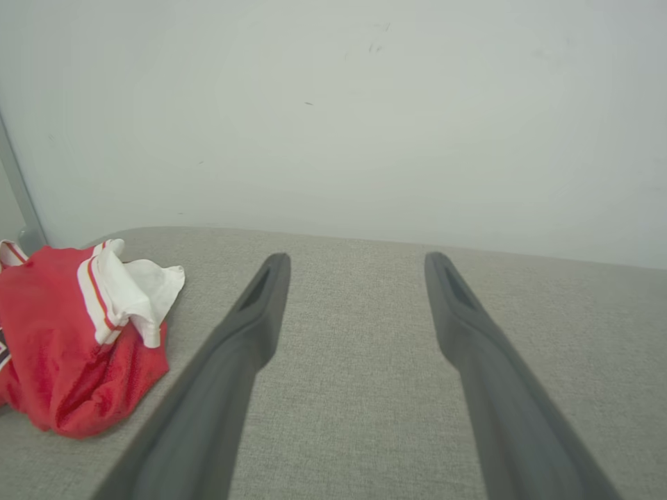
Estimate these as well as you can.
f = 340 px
which one closer to camera, the spot at pixel [53, 232] or the spot at pixel [225, 97]?
the spot at pixel [225, 97]
Looking at this photo, what's the depth of the spot at pixel [64, 146]?
70.1cm
At what distance from the camera does the spot at pixel [165, 271] appear?
37.5cm
From this vantage point, how far off is the spot at pixel [91, 170]?
71.8cm
